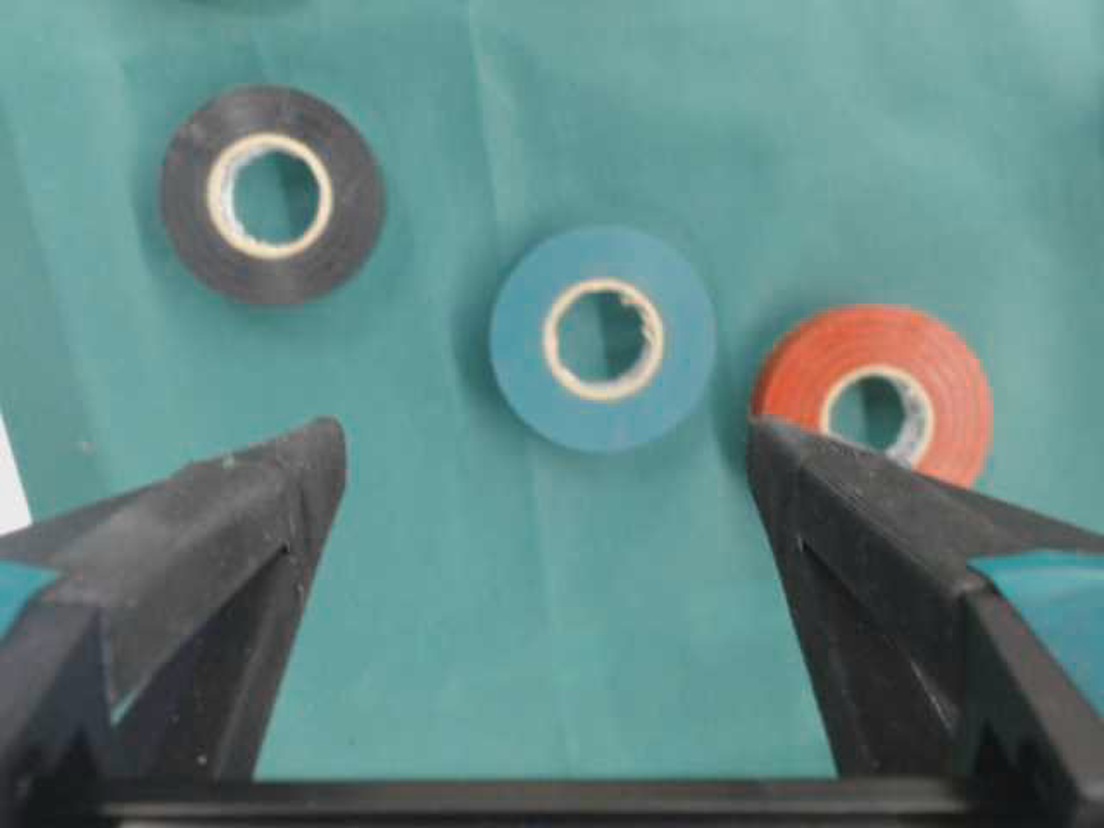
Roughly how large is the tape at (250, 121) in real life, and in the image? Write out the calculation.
True size ≈ 6.8 cm
Edge pixels: (161, 194), (383, 194)
Size in pixels = 383 − 161 = 222 px
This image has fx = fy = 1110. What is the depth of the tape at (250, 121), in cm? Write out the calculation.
Depth = focal length × true size / size in pixels = 1110 × 6.8 / 222 = 34.0 cm
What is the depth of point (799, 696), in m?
0.38
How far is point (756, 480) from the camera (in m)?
0.16
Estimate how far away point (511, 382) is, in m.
0.35
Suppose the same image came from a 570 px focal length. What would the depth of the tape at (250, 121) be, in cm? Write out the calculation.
Depth = focal length × true size / size in pixels = 570 × 6.8 / 222 = 17.5 cm
